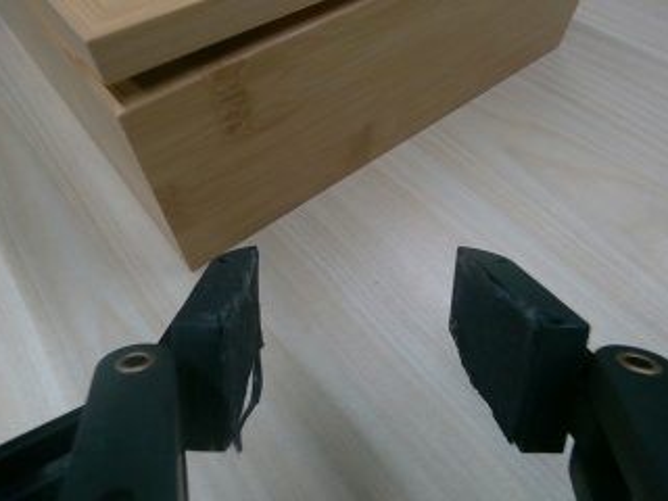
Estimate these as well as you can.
> How far does the spot at column 122, row 161 lie from the point of view of this shot? Reply in plain English.
15.5 centimetres, roughly.
> Between the spot at column 138, row 441 and the spot at column 241, row 213, how far is it? Reply in plain English.
The distance is about 11.9 centimetres.
> Find which of the spot at column 343, row 314 and the spot at column 138, row 441 lies farther from the camera. Reply in plain English.
The spot at column 343, row 314 sits farther back.
> Report the depth value at the spot at column 57, row 355. Reply in plain English.
Estimated at 15.0 centimetres.
> What's the front-to-back distance from the spot at column 241, row 213 to the spot at column 460, row 151, relative to the camera? Reply in plain English.
It's 4.2 centimetres farther away.
> Camera distance of the spot at column 193, row 220? Reply in plain English.
I'd estimate 15.0 centimetres.
